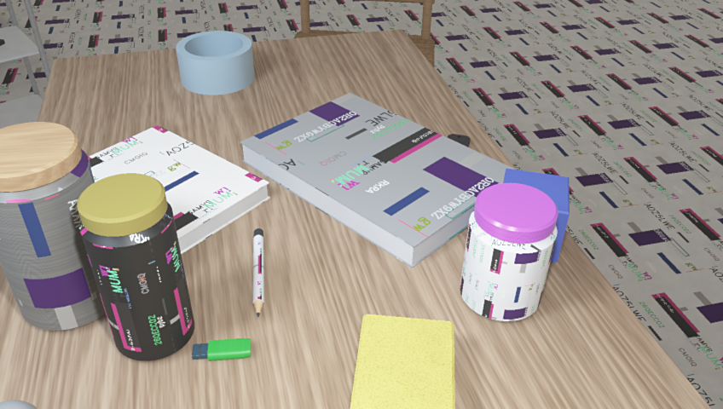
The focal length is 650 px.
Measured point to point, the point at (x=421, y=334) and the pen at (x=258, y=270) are 16.3 centimetres apart.
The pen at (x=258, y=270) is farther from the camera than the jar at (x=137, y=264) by 13.2 centimetres.
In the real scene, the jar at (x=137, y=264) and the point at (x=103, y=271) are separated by 2.5 centimetres, point to point.
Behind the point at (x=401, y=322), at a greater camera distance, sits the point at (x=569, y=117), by 211.3 centimetres.
